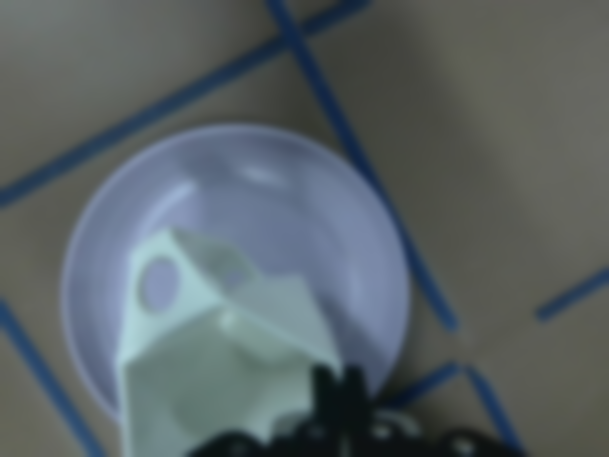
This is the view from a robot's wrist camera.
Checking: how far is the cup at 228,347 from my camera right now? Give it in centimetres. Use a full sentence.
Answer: The range from the camera to the cup at 228,347 is 22.5 centimeters.
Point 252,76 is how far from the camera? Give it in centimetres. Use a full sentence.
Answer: In this image, the depth of point 252,76 is roughly 27.0 centimeters.
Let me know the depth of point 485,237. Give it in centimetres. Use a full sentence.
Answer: In this image, the depth of point 485,237 is roughly 29.2 centimeters.
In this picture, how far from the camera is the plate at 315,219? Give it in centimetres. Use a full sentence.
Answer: The plate at 315,219 has a depth from the camera of 27.6 centimeters.
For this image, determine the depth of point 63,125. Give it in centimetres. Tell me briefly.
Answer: The camera is separated from point 63,125 by 26.2 centimeters.
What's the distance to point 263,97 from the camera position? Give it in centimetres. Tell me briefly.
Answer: The depth of point 263,97 is 27.2 centimeters.
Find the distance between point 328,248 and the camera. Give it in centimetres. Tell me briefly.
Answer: The scene depth at point 328,248 is 27.9 centimeters.
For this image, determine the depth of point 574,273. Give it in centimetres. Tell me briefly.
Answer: Point 574,273 appears at a camera distance of 30.0 centimeters.
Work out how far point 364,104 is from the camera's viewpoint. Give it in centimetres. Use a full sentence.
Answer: The distance from the camera to point 364,104 comes out to 27.8 centimeters.
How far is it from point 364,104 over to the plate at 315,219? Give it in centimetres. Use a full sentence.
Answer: The direct distance between point 364,104 and the plate at 315,219 works out to 7.9 centimeters.
